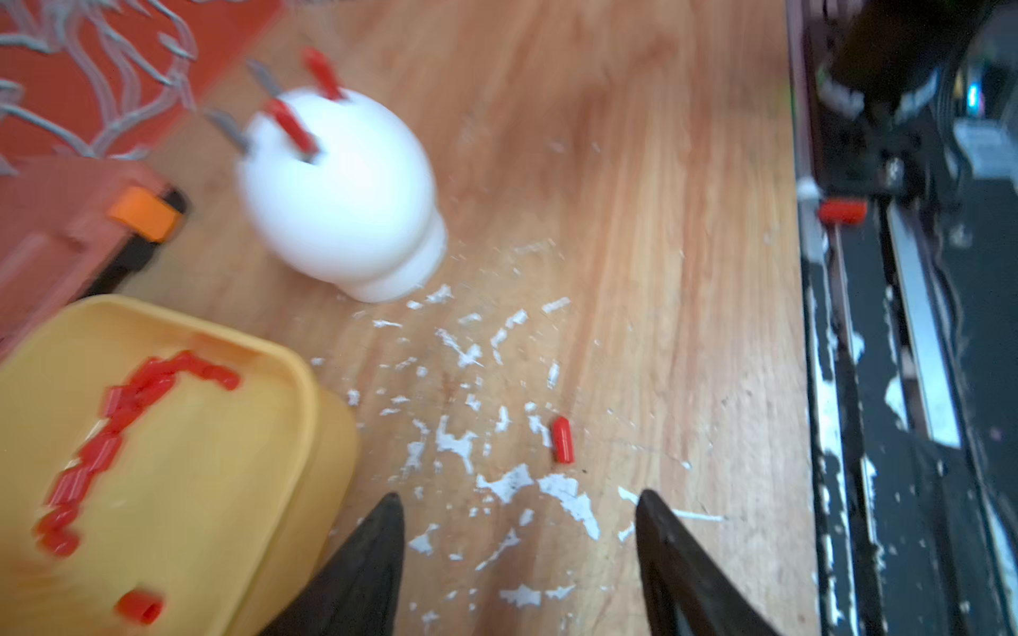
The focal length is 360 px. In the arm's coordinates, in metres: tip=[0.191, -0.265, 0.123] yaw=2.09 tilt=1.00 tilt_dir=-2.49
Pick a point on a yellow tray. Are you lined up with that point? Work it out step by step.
Yellow tray: pixel (210, 509)
Spot straight below the gripper: (559, 517)
Error right in the image ≈ -0.225 m
Error up in the image ≈ 0.006 m
Image right, in the arm's axes = (cos(yaw), sin(yaw)) = (cos(2.09), sin(2.09)) = (-0.496, 0.868)
Image up, in the arm's axes = (-sin(yaw), cos(yaw)) = (-0.868, -0.496)
Move = error right × image right + error up × image up = -0.225 × (-0.496, 0.868) + 0.006 × (-0.868, -0.496) = (0.106, -0.198) m
New position = tip + move = (0.191, -0.265) + (0.106, -0.198) = (0.297, -0.463) m
Distance to move = √(0.106² + (-0.198)²) = 0.225 m
Lined up (within 0.02 m)? 0.225 ≥ 0.02, so no
